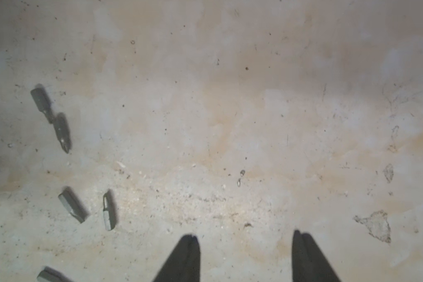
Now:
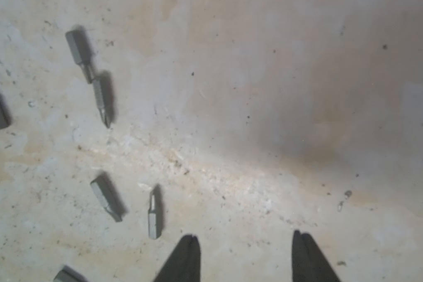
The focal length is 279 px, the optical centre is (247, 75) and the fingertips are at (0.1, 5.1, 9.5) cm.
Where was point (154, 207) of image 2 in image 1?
[107, 206]
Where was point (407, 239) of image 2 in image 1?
[289, 198]
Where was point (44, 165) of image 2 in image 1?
[23, 189]
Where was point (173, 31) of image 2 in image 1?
[106, 78]
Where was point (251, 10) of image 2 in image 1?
[157, 57]
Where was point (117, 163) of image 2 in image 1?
[77, 178]
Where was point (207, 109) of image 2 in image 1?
[136, 128]
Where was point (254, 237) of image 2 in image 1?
[183, 216]
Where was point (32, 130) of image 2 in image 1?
[12, 165]
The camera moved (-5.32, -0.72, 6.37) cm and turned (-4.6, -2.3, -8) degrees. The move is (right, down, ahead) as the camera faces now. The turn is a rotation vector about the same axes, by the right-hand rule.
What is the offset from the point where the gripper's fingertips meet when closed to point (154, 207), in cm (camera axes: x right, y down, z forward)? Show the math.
Match in image 1: (107, 206)
Lens distortion: small
Corrected for the turn = (107, 206) rotated by (4.6, 2.3, 8) degrees = (110, 159)
Disparity in y = 159 - 207 = -48 px
Pixels from centre = 159 - 75 = 84 px
Depth = (focal length * move down - pixels from centre * move ahead) / disparity = (279 * (-0.72) - 84 * 6.37) / (-48) = (-200.88 - 535.08) / (-48) = -735.96 / (-48) = 15.3 cm
Right of the camera: about -5.1 cm
Down from the camera: about 6.7 cm
From the fingertips = (right, down, depth) - fingertips = (-5.1, 6.7, 15.3) - (0.1, 5.1, 9.5) = (-5.2, 1.6, 5.8) cm
Would closing now pinch that exact spot? no
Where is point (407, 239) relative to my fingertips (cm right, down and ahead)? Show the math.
Match in image 1: (289, 198)
Lens distortion: small
Corrected for the turn = (289, 198) rotated by (4.6, 2.3, 8) degrees = (283, 178)
Disparity in x = 283 - 407 = -124 px
Pixels from centre = 283 - 247 = 36 px
Depth = (focal length * move right - pixels from centre * move ahead) / disparity = (279 * (-5.32) - 36 * 6.37) / (-124) = (-1484.28 - 229.32) / (-124) = -1713.6 / (-124) = 13.8 cm
Right of the camera: about 8.0 cm
Down from the camera: about 7.6 cm
From the fingertips = (right, down, depth) - fingertips = (8.0, 7.6, 13.8) - (0.1, 5.1, 9.5) = (7.9, 2.5, 4.3) cm
Would closing now pinch that exact spot? no
